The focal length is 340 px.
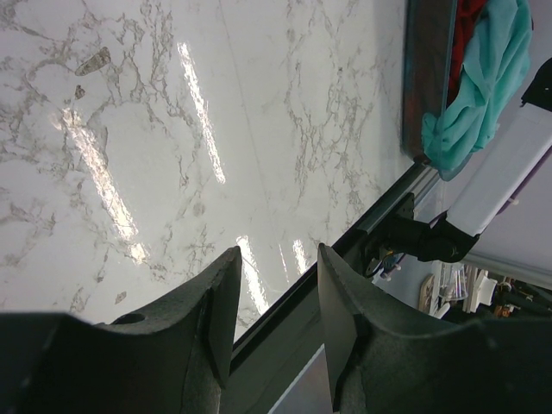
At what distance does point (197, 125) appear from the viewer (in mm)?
277

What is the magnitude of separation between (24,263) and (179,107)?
14.9cm

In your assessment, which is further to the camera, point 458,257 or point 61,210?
point 458,257

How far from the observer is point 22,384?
1.22 inches

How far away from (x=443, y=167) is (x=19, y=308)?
57.5 cm

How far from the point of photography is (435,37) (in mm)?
464

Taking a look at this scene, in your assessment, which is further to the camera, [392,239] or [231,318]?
[392,239]

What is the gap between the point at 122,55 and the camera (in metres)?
0.22

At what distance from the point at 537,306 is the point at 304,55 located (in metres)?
1.70

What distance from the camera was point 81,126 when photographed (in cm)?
21.4

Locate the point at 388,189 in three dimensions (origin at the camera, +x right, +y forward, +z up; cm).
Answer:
(19.1, 60.0, 3.4)

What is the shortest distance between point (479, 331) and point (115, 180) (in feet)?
0.81

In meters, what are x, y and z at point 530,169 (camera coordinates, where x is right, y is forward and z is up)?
(0.324, 0.432, 0.051)

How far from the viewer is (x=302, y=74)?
360mm

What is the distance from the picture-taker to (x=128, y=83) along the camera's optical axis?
22.9 centimetres

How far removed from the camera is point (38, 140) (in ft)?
0.65

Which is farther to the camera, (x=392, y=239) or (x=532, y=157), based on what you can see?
(x=392, y=239)
